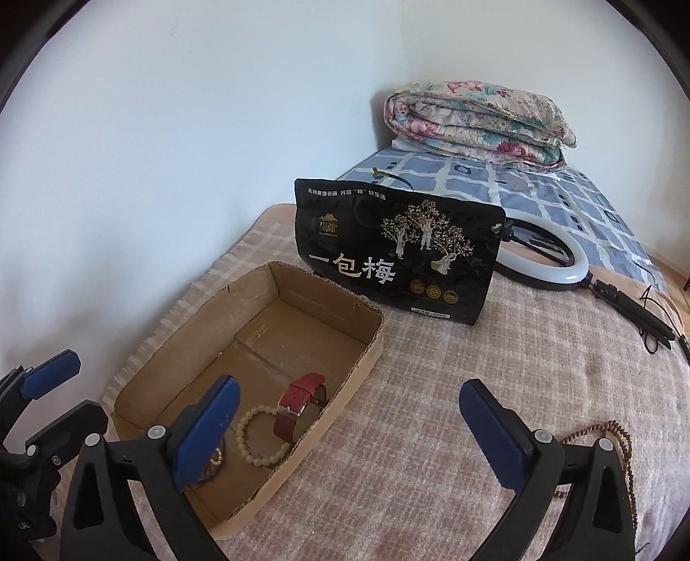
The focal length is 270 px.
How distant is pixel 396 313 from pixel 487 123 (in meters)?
0.861

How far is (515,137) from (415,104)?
0.382 meters

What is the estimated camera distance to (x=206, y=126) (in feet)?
1.050

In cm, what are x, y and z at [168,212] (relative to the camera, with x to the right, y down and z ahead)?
(-27.0, -13.2, 32.0)

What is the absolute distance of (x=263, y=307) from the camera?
0.324 m

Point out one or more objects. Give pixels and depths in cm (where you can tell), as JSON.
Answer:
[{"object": "checked blanket", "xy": [431, 410], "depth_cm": 22.3}, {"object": "black snack bag", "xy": [397, 254], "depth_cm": 28.2}, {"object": "ring light", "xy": [561, 272]}, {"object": "folded floral quilt", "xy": [475, 121], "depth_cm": 70.3}, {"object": "brown bead necklace", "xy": [613, 436]}]

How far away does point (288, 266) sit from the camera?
0.286 metres

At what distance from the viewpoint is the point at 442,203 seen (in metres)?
0.220

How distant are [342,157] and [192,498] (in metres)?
0.850

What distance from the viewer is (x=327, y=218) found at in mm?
293

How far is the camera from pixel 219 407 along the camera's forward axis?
3.47 inches

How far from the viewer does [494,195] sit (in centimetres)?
57.5

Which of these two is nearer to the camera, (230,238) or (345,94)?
(230,238)

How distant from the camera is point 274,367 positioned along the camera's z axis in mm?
265

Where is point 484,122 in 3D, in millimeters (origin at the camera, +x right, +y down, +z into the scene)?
(488, -628, 689)

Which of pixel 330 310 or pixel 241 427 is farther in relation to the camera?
pixel 330 310

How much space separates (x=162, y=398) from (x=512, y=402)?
1.200 feet

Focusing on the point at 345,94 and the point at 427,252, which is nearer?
the point at 427,252
